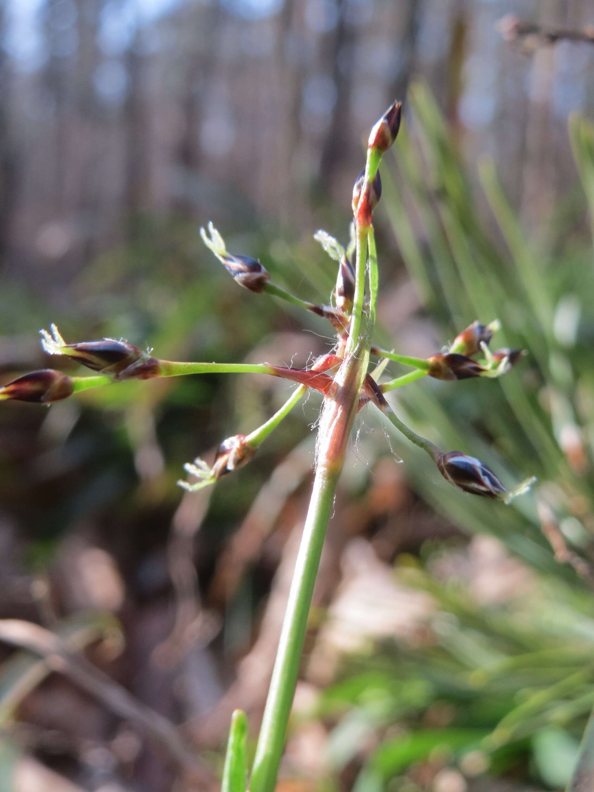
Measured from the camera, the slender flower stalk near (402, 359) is 4.4 cm away.
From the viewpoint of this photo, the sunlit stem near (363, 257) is 4.3 cm away.
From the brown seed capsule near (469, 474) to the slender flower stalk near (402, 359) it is 0.7 cm.
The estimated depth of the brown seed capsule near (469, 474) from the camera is 4.4 cm.
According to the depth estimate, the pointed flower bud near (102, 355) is 4.3 cm from the camera.
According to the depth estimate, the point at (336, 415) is 4.1 cm from the camera.
